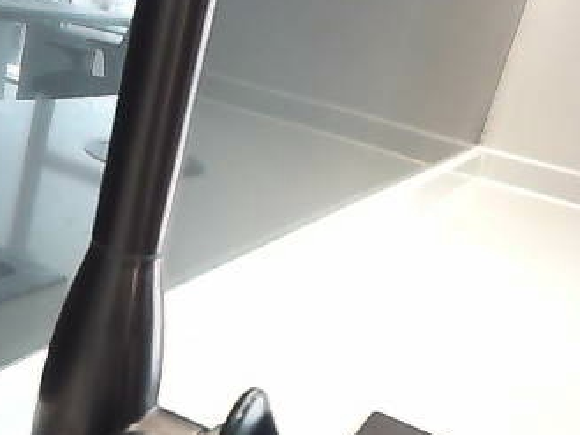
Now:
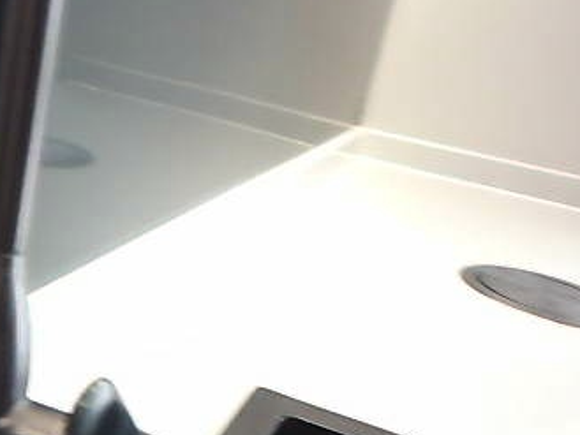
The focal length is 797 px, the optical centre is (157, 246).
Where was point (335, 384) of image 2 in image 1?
[458, 415]
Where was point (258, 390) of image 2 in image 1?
[375, 414]
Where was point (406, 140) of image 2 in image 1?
[529, 163]
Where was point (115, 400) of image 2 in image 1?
[266, 413]
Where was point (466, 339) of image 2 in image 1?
out of view
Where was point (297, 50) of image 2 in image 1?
[421, 65]
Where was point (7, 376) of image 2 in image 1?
[142, 379]
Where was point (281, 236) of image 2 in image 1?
[395, 258]
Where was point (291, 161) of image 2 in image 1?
[408, 180]
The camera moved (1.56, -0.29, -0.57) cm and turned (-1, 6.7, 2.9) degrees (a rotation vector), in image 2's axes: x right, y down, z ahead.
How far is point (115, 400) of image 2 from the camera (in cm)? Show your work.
Same point in image 1: (266, 413)
Lens distortion: small
With the camera's turn undone = (266, 413) rotated by (1, -6.7, -2.9) degrees = (180, 394)
Parallax in x = 180 − 115 = 65 px
Pixels from centre = 180 − 157 = 23 px
Depth = (focal length × move right − pixels from centre × move ahead) ÷ parallax = (797 × 1.56 − 23 × (-0.57)) ÷ 65 = (1243.32 − (-13.11)) ÷ 65 = 1256.43 ÷ 65 = 19.3 cm
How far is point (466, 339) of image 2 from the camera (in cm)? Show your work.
Same point in image 1: out of view, so can't triangulate
Estimated depth ≈ 67.3 cm
